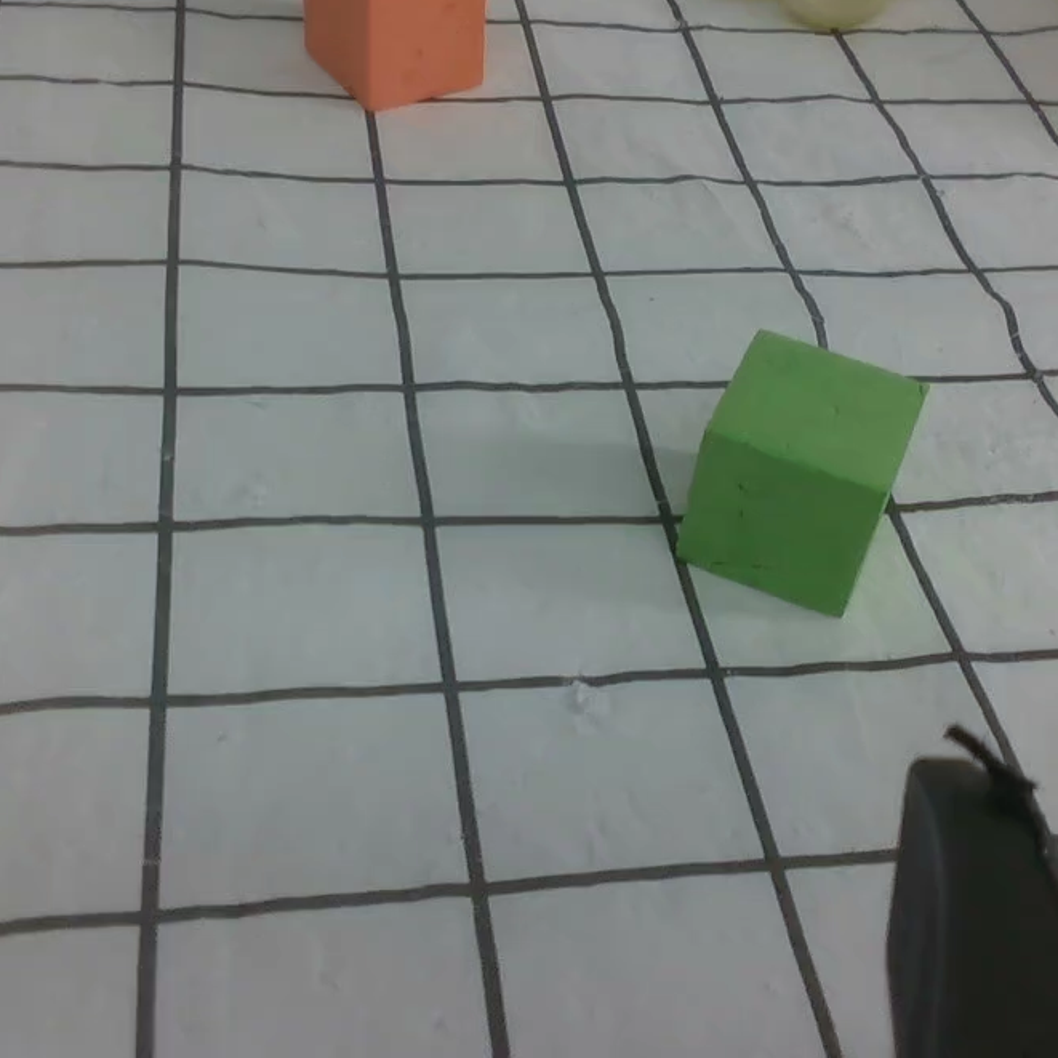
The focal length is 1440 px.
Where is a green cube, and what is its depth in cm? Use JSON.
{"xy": [810, 428], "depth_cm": 26.4}
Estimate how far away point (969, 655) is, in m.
0.272
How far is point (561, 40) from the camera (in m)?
0.424
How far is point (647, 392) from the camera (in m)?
0.315
